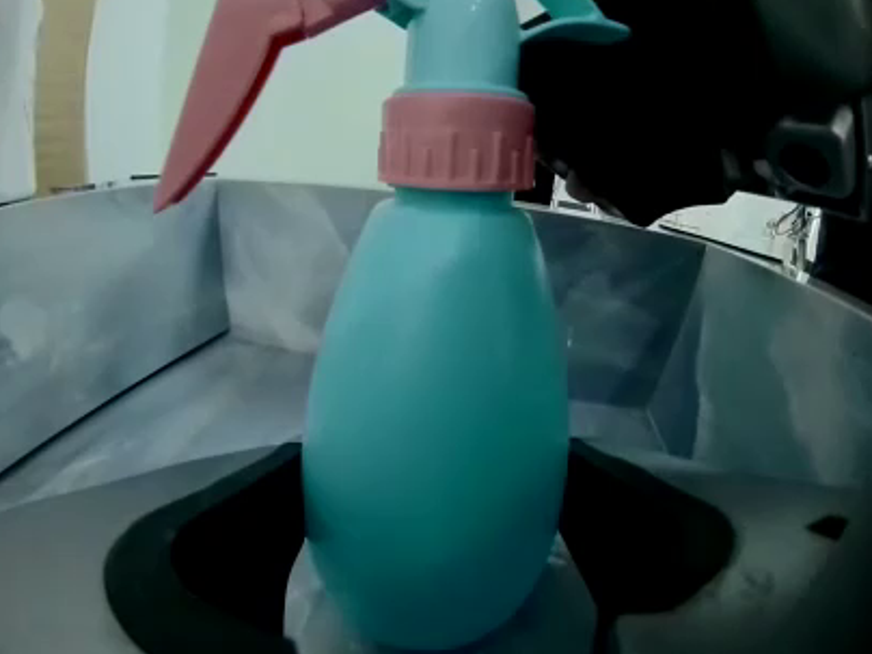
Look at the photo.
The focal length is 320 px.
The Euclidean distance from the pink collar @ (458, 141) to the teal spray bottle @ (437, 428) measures 53mm.
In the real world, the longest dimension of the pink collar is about 31mm.
